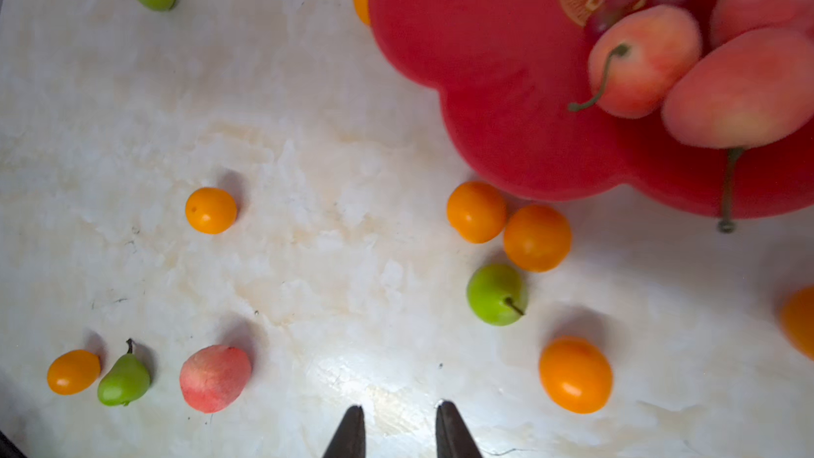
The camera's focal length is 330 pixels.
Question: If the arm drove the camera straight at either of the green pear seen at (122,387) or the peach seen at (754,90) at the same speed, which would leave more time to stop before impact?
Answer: the green pear

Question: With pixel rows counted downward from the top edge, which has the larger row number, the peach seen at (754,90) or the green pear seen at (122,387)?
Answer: the green pear

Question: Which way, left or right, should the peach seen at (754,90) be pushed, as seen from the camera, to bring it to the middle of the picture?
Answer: left

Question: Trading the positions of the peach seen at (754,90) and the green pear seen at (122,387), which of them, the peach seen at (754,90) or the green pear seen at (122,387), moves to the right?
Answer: the green pear

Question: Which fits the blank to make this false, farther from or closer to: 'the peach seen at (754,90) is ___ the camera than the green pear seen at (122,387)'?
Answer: farther from

